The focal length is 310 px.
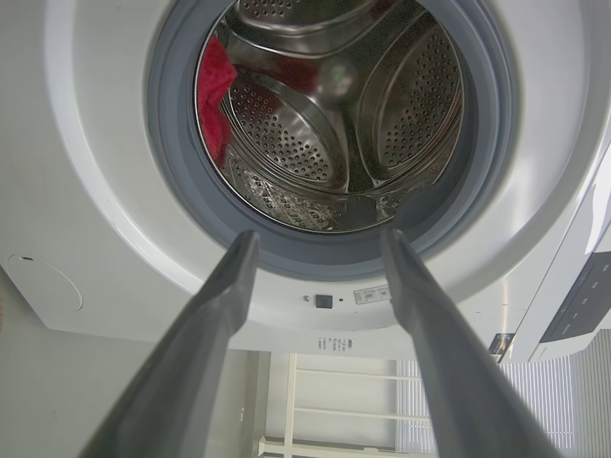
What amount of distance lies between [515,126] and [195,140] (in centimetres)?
34.4

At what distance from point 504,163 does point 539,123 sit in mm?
44

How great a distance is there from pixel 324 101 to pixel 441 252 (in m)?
0.43

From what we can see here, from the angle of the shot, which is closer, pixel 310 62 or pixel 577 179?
pixel 577 179

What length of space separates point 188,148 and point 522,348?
0.49 meters

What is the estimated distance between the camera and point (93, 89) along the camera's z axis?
294mm

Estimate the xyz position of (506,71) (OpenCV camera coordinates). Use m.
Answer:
(0.165, -0.130, 0.238)

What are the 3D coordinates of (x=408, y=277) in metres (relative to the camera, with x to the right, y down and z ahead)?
(0.028, 0.013, 0.083)

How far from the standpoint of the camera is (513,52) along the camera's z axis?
0.23 metres

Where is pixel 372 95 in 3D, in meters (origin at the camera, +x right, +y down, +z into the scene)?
(0.136, -0.272, 0.615)

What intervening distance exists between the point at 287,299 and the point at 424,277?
35.5cm

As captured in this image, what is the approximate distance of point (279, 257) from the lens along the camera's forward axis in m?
0.39

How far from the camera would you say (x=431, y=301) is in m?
0.07

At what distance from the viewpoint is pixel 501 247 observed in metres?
0.33

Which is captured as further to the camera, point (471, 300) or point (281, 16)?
point (281, 16)

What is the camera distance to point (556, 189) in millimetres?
279

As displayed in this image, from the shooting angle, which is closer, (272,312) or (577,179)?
(577,179)

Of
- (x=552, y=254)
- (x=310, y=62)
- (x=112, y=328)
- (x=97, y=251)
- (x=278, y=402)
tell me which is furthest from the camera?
(x=278, y=402)

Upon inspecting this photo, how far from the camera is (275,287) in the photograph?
414 millimetres

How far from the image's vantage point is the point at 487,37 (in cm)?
22.9

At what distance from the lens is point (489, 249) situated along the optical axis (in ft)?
1.09

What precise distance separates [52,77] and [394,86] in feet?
1.75

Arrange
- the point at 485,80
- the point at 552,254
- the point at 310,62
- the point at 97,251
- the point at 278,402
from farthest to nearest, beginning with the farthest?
the point at 278,402 > the point at 310,62 > the point at 97,251 > the point at 552,254 > the point at 485,80
